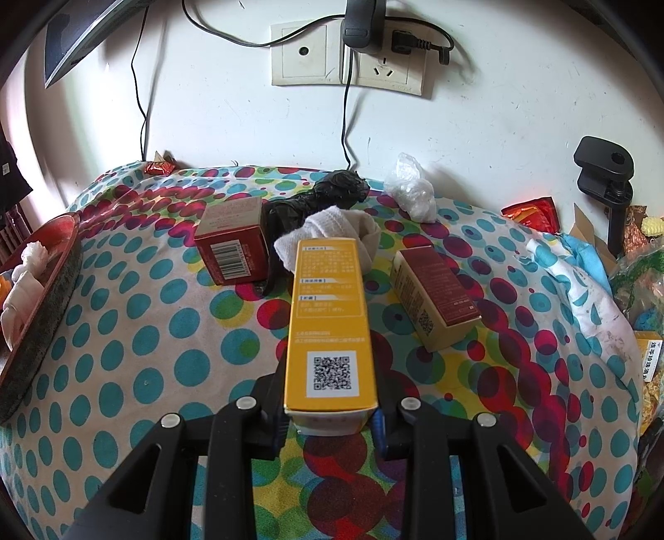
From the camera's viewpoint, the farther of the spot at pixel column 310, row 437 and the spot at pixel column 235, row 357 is the spot at pixel column 235, row 357.
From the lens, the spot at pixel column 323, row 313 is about 10.0 cm away.
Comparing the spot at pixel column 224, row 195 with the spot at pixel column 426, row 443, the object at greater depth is the spot at pixel column 224, row 195.
